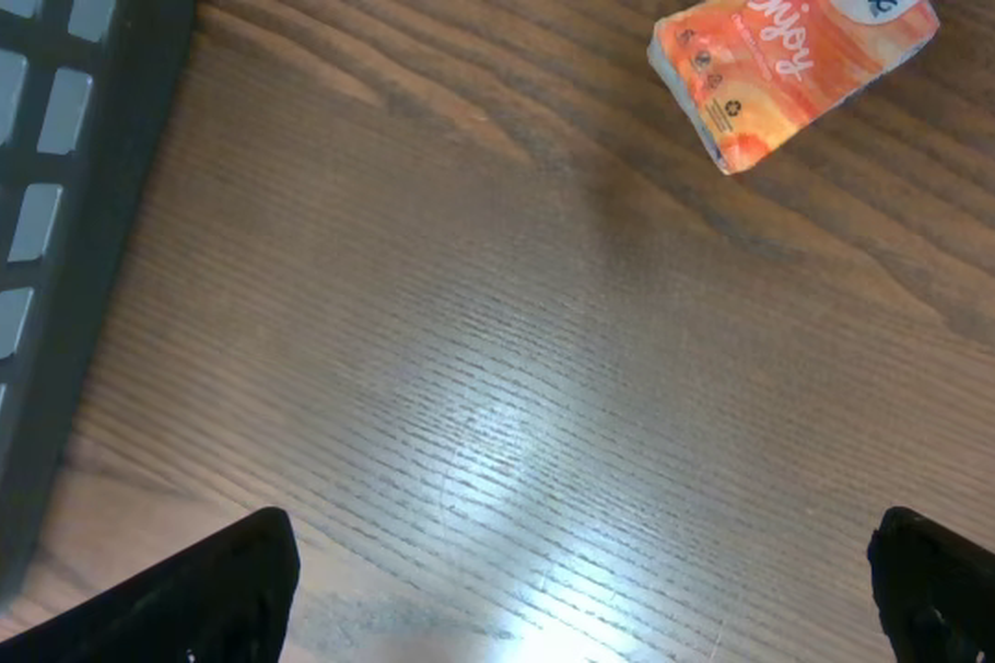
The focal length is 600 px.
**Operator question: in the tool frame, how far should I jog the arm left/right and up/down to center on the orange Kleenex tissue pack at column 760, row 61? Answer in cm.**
5.5 cm to the right; 6.6 cm up

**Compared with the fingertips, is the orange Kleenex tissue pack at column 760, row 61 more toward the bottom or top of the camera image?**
top

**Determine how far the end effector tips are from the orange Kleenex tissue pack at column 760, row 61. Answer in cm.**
15.1 cm

